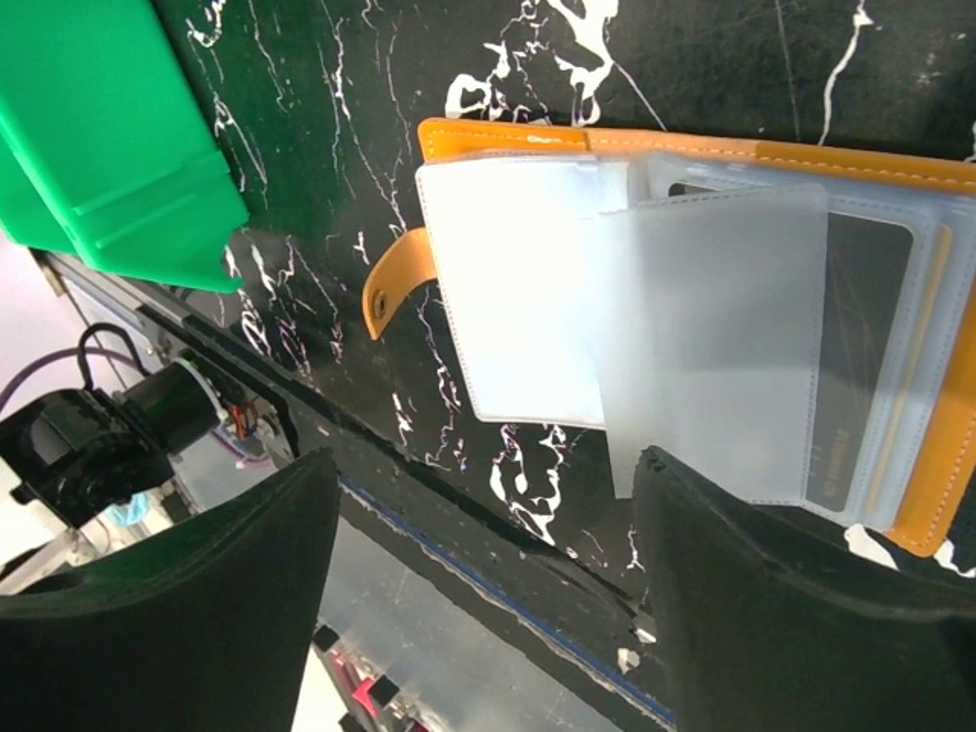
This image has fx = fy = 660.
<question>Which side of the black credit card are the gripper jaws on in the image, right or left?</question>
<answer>Left</answer>
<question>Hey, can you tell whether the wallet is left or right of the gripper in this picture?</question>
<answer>Right</answer>
